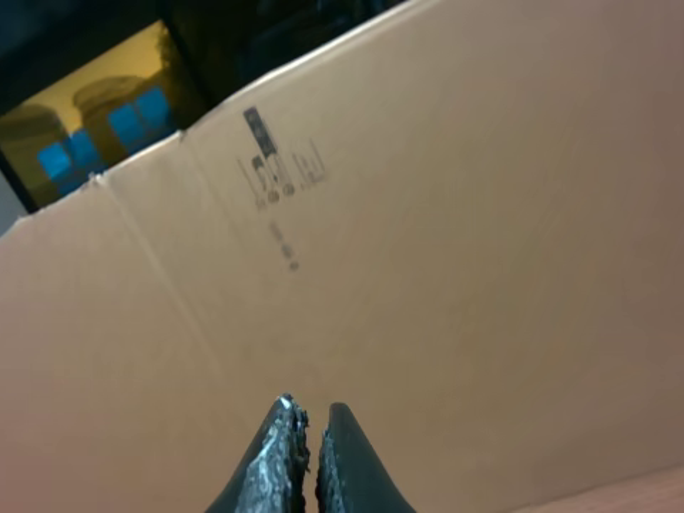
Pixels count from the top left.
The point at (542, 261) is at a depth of 64.5 cm.
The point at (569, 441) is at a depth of 71.9 cm.
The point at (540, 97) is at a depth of 58.7 cm.
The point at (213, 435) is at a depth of 75.7 cm.
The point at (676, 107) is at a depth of 57.9 cm.
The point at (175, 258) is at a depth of 68.8 cm.
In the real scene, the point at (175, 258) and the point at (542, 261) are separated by 52.7 cm, point to point.
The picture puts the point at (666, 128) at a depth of 58.7 cm.
